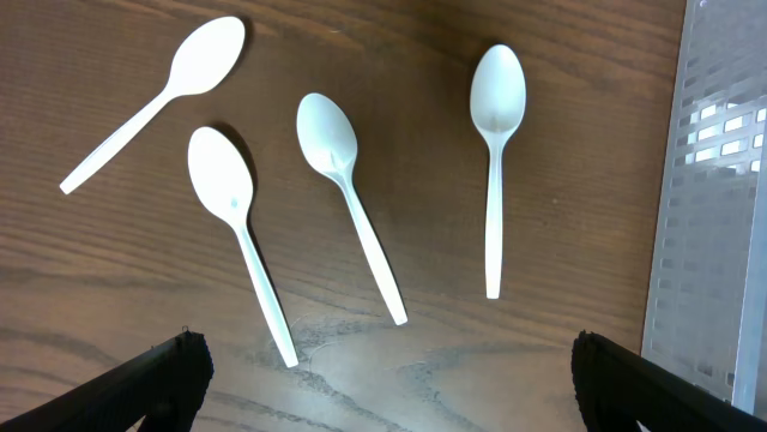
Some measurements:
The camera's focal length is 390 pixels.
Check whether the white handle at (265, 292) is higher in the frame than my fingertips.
yes
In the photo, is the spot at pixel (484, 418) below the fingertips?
yes
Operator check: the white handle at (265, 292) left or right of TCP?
left
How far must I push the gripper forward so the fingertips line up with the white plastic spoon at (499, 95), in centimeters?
roughly 19.9 cm
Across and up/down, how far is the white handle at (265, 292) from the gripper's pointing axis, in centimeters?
8.2 cm left / 9.0 cm down
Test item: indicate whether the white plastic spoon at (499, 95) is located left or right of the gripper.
right
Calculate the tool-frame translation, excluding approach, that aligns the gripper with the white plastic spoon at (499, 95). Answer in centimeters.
7.5 cm right / 3.1 cm up
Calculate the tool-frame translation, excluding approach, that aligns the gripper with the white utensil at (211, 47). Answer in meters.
0.117 m left / 0.060 m up
